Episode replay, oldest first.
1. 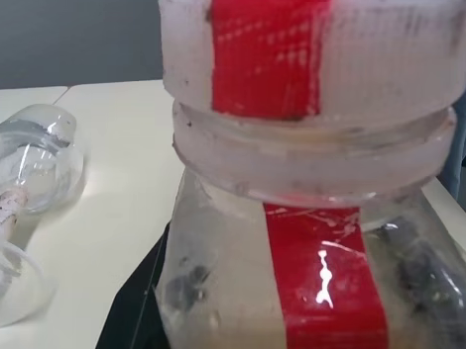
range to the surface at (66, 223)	0.296 m
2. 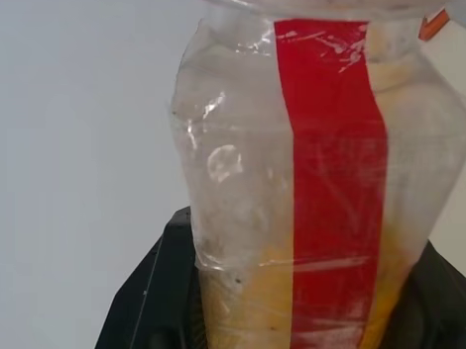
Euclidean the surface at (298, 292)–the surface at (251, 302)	0.008 m
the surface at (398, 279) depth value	0.062 m
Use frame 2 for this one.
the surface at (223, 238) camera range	0.061 m
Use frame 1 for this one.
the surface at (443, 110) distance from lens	0.060 m
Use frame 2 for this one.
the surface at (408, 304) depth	0.061 m
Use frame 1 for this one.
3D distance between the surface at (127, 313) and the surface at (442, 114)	0.059 m
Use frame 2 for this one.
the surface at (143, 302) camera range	0.061 m
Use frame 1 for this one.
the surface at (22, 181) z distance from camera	0.273 m
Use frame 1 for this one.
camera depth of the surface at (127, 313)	0.063 m
